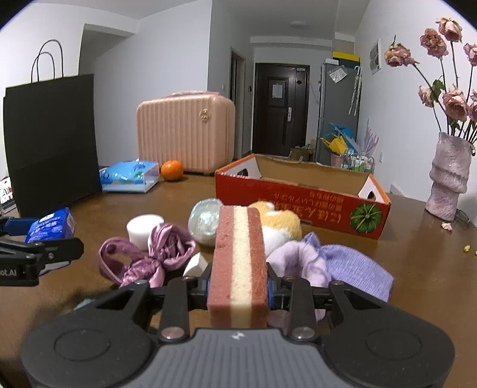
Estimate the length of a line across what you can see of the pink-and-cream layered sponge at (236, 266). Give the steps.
True span: about 2.9 cm
Edge pixels: (212, 266), (266, 266)
Apparent span = 266 - 212 = 54 px
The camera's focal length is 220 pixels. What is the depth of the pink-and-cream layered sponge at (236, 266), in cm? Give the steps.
Distance = focal length * true span / apparent span = 220 * 2.9 / 54 = 11.8 cm
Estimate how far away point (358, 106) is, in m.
2.442
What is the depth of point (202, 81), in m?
2.515
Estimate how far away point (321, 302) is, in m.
0.089
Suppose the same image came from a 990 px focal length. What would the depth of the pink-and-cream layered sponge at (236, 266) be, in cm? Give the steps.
Distance = focal length * true span / apparent span = 990 * 2.9 / 54 = 53.2 cm
